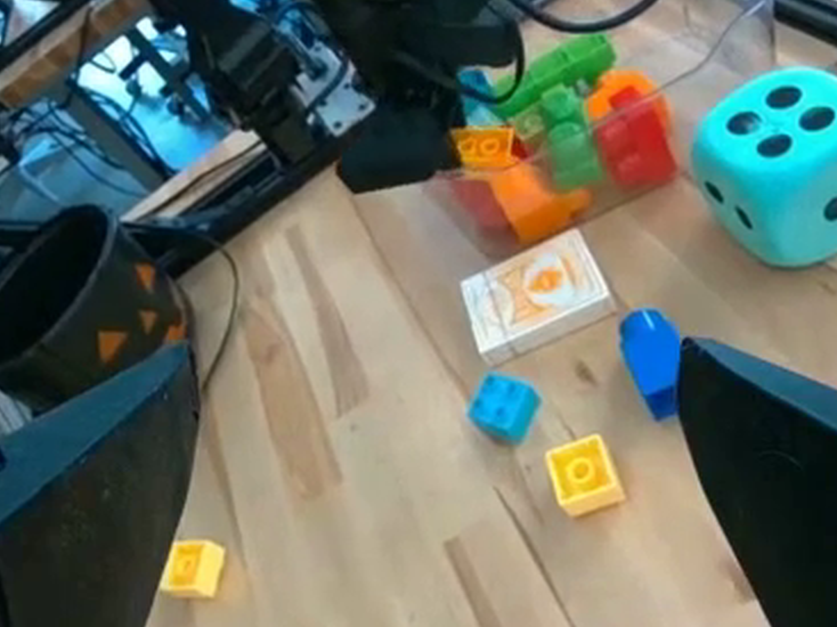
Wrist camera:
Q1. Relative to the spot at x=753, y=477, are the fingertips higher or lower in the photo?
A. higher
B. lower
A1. A

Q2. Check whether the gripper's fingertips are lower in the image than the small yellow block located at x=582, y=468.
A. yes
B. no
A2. B

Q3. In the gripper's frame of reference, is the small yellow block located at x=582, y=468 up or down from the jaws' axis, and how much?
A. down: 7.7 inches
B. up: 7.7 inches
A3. A

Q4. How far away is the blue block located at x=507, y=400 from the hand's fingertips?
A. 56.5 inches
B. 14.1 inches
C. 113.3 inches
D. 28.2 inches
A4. B

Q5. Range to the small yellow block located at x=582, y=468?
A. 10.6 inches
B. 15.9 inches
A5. B

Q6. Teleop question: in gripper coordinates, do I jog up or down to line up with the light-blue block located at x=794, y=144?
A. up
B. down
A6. B

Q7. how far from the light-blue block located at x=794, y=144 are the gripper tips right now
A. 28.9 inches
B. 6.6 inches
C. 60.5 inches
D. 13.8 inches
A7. D

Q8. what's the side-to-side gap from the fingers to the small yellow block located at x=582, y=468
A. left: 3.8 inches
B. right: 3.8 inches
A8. B

